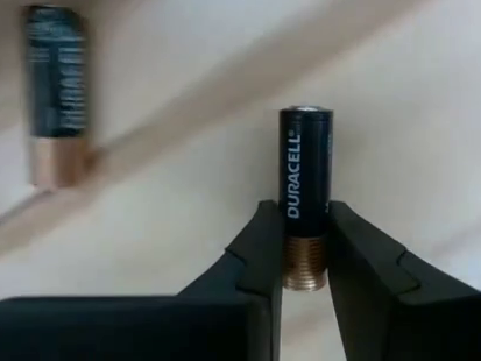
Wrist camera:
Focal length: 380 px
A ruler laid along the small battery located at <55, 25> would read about 2.0 in.
